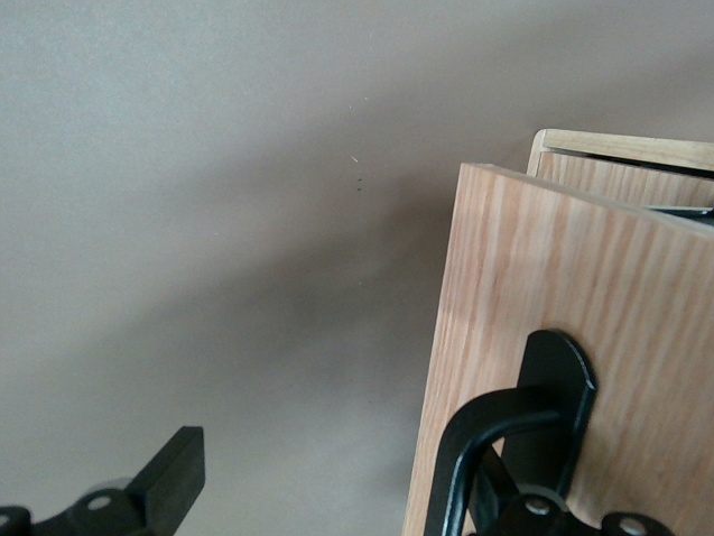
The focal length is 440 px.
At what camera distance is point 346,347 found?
0.39 metres

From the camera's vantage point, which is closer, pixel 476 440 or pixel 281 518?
pixel 476 440

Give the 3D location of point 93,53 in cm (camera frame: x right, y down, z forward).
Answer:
(-16.2, -13.2, 26.9)

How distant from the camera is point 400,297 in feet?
1.27

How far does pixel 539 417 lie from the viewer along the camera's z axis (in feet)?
0.43

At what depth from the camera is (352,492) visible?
45.9 centimetres

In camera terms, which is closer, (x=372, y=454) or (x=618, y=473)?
(x=618, y=473)

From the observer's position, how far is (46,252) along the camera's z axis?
30.0cm

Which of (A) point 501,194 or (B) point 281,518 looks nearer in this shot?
(A) point 501,194

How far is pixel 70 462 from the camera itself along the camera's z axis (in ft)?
1.18

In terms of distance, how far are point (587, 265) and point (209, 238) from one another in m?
0.27

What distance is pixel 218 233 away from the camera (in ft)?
1.07

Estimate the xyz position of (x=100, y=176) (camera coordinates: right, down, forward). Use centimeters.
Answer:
(-17.2, -6.1, 29.3)

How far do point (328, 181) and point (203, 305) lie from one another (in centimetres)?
13.9

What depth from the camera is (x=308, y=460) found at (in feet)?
1.40

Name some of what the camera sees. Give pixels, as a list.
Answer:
- handle (503, 449)

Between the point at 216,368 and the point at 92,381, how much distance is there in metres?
0.09

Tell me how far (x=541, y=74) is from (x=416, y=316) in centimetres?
22.8
